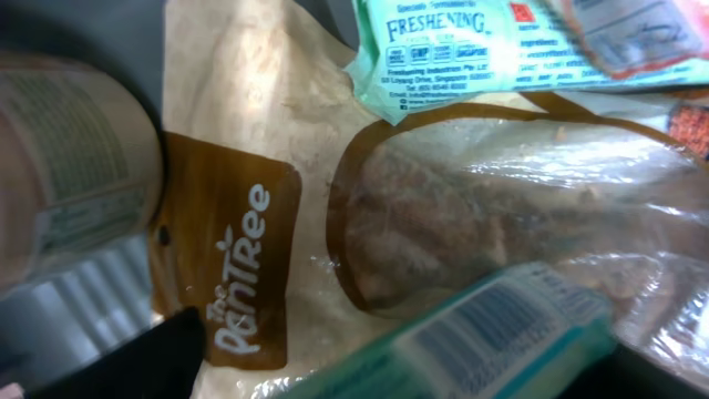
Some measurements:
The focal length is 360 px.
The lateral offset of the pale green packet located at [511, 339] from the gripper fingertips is 0.03 metres right.
